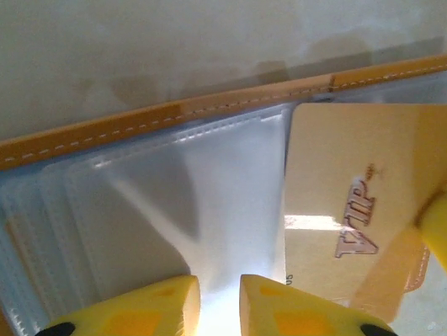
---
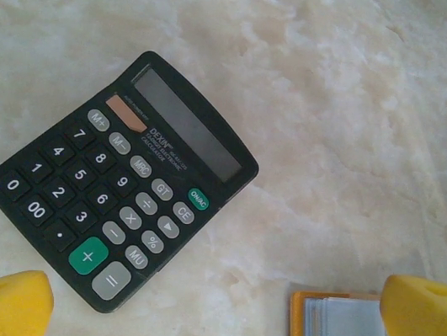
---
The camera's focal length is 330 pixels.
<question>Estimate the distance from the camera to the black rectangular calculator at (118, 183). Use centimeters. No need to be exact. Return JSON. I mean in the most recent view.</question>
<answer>{"answer_cm": 22}</answer>
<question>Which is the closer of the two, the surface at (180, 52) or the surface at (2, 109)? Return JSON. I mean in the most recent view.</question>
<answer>{"answer": "surface at (2, 109)"}</answer>
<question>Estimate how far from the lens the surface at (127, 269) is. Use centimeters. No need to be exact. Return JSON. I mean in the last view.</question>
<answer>{"answer_cm": 21}</answer>
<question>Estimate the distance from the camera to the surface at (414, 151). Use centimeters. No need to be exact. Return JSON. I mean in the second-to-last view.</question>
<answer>{"answer_cm": 10}</answer>
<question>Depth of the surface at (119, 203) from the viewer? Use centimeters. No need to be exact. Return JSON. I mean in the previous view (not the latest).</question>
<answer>{"answer_cm": 8}</answer>
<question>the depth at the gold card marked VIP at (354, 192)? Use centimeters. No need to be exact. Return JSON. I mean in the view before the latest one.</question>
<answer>{"answer_cm": 10}</answer>
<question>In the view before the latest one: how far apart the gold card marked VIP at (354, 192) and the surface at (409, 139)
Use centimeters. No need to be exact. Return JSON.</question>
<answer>{"answer_cm": 2}</answer>
